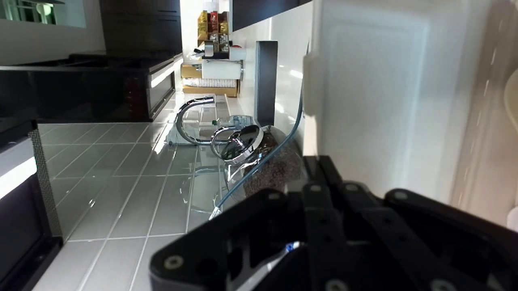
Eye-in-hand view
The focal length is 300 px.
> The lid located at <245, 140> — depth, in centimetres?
roughly 77 centimetres
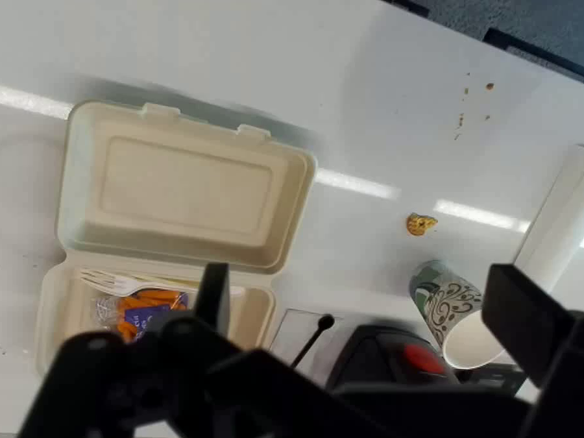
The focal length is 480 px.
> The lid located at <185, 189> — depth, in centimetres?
roughly 48 centimetres
